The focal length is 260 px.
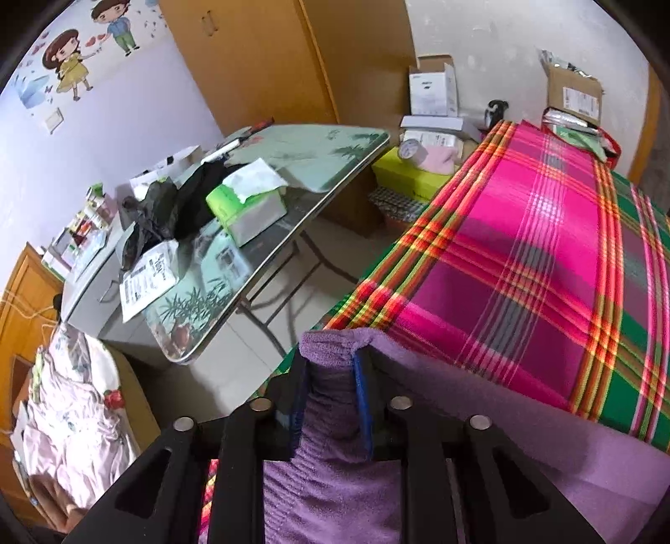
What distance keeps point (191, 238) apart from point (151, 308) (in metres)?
0.155

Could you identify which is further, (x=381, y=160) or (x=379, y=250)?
(x=379, y=250)

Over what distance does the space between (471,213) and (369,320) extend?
10.9cm

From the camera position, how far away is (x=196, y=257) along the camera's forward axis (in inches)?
16.01

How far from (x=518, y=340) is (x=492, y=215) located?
0.309 feet

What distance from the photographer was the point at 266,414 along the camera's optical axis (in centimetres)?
6.9

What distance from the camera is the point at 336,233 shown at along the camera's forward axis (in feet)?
3.696

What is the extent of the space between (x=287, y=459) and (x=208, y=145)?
1442 mm

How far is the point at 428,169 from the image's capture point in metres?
0.739

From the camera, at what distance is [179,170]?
798mm

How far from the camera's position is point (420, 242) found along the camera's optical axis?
0.524ft

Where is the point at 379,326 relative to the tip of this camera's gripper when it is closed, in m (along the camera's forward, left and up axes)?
(0.008, -0.024, 0.016)

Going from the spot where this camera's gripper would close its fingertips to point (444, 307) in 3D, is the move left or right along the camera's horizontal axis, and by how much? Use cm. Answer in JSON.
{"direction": "right", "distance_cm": 6.0}

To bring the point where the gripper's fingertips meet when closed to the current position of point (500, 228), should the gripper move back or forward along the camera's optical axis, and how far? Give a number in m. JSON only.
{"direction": "forward", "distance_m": 0.020}

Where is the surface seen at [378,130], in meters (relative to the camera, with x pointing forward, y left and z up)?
(0.492, -0.100, 0.348)

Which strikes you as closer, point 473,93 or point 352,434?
point 352,434

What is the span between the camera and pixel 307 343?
11.3 centimetres

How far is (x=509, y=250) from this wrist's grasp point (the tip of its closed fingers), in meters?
0.129

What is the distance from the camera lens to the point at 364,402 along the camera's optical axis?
0.078 m

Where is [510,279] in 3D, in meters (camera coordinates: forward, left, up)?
(0.129, -0.106, 0.005)

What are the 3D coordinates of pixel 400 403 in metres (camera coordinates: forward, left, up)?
(0.074, -0.021, -0.036)

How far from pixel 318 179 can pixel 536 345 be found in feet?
1.365

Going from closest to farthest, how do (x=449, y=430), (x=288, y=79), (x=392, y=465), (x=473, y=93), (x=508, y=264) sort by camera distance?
(x=449, y=430) < (x=392, y=465) < (x=508, y=264) < (x=288, y=79) < (x=473, y=93)

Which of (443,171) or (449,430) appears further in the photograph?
(443,171)

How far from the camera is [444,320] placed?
0.129 metres

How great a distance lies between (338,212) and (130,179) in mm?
942

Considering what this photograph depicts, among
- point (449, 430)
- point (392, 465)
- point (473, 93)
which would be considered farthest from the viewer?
point (473, 93)
